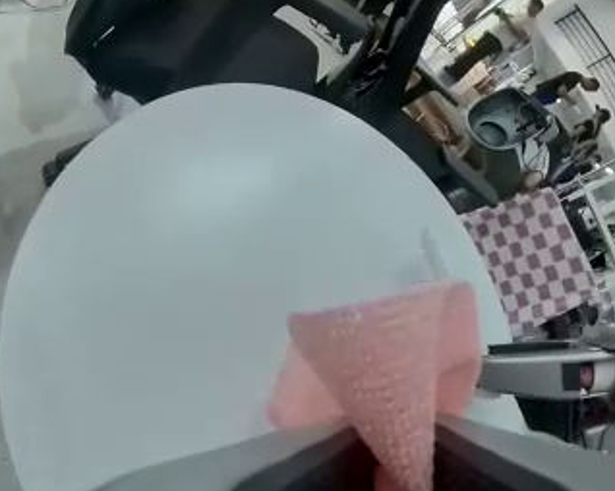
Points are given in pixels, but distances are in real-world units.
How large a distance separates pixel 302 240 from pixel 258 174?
0.185 feet

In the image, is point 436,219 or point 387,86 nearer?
point 436,219

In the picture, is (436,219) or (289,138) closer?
(289,138)

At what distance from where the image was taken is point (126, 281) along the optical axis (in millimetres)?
140

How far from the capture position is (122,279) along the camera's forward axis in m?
0.14

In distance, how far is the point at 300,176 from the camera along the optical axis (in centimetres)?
23.7

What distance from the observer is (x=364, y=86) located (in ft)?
2.34

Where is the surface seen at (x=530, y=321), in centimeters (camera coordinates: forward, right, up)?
(112.5, 108.1, -37.0)

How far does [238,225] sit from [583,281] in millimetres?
1493

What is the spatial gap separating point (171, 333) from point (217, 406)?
4.2cm

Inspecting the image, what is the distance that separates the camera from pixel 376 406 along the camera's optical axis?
0.07m

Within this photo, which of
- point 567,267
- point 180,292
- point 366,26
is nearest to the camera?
point 180,292

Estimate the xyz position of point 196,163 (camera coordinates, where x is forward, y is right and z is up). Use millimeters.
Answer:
(188, -71, 52)

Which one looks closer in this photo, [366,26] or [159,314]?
[159,314]

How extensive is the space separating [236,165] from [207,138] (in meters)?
0.03

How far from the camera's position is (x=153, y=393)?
0.12m

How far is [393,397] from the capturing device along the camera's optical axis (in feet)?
0.24

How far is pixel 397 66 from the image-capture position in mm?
572

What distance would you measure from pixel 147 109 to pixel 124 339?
0.14 metres

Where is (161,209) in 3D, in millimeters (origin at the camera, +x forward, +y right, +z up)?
(164, -81, 20)

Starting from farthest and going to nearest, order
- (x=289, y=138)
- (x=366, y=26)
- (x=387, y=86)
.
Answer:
(x=387, y=86)
(x=366, y=26)
(x=289, y=138)

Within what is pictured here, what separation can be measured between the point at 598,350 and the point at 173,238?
274mm

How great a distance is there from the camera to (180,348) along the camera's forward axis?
14.0cm
